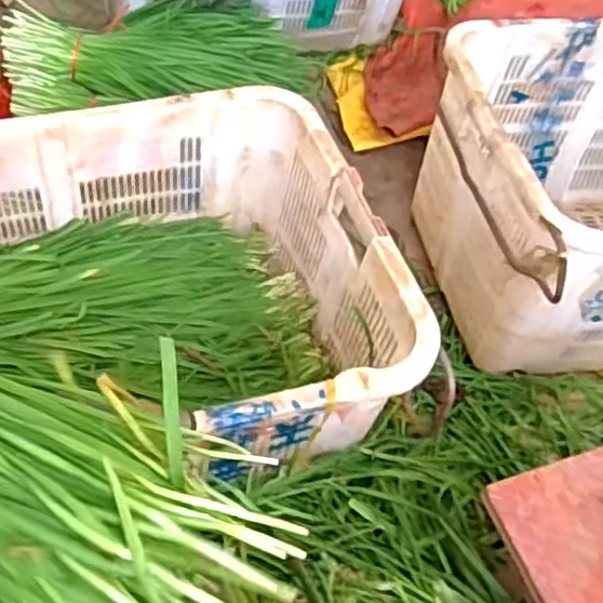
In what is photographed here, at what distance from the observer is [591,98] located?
4.359ft

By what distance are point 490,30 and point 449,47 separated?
0.10 meters

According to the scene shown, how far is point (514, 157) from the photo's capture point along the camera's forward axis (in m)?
0.92

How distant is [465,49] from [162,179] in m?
0.51

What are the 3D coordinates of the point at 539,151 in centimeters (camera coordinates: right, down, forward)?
(43.1, -27.6, 137.0)

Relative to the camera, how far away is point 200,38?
1270mm

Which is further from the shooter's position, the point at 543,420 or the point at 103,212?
the point at 543,420

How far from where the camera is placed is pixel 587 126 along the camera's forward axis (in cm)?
138.1

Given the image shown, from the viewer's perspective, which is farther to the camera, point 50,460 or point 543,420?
point 543,420

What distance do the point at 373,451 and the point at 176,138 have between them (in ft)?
1.57

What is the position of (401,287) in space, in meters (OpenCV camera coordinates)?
(0.101, -0.014, 0.754)

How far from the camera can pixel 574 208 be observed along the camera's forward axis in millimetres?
1494

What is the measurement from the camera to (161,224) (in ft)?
3.38

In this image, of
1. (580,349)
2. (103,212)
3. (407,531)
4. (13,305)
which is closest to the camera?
(407,531)

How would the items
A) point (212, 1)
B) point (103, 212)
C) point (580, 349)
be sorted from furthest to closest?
1. point (212, 1)
2. point (580, 349)
3. point (103, 212)

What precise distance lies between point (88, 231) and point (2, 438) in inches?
26.76

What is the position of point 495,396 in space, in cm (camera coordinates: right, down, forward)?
(28.6, 14.3, 110.5)

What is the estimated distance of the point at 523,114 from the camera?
1311 mm

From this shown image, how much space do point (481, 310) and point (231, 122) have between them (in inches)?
18.62

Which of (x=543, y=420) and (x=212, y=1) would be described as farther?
(x=212, y=1)

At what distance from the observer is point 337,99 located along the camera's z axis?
1.48 meters

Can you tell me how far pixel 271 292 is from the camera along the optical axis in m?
0.98

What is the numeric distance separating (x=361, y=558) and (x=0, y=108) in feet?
2.92
